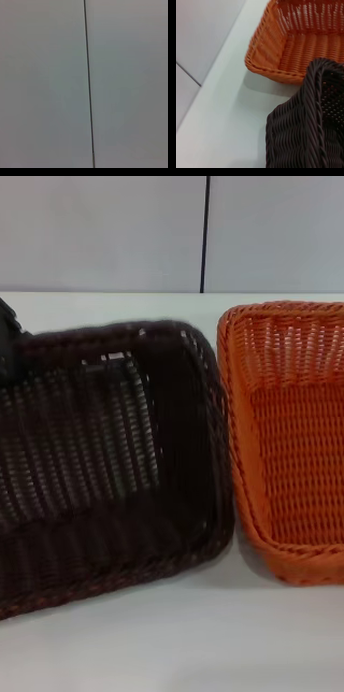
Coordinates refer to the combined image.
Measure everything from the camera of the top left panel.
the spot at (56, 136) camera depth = 44.1 centimetres
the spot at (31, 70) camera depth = 44.4 centimetres
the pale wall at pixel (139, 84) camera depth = 44.3 centimetres
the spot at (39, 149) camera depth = 44.1 centimetres
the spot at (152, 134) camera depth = 44.0 centimetres
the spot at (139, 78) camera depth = 44.4 centimetres
